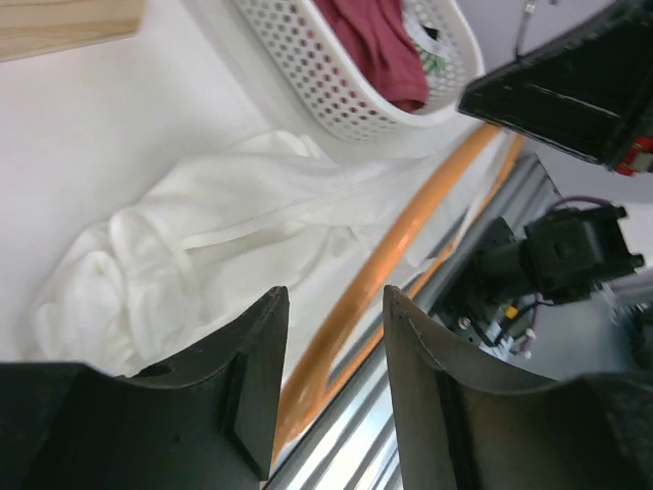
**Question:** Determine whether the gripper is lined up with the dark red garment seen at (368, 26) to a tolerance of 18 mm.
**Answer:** nope

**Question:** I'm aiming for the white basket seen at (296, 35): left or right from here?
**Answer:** That's left.

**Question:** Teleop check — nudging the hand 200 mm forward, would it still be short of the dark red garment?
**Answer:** yep

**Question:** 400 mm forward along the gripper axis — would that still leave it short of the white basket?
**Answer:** nope

